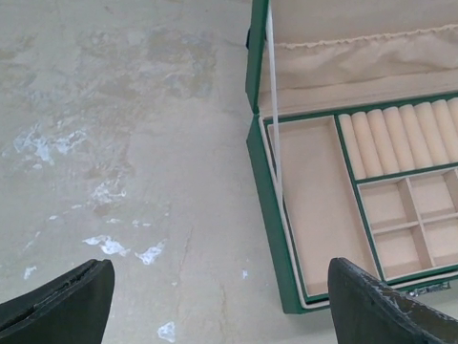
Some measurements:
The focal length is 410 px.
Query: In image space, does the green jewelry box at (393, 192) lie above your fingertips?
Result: yes
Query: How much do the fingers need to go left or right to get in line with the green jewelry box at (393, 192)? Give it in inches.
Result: 5.7 in right
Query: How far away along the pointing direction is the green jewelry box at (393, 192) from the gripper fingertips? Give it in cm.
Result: 16.8 cm
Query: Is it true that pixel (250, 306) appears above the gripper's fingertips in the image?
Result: no
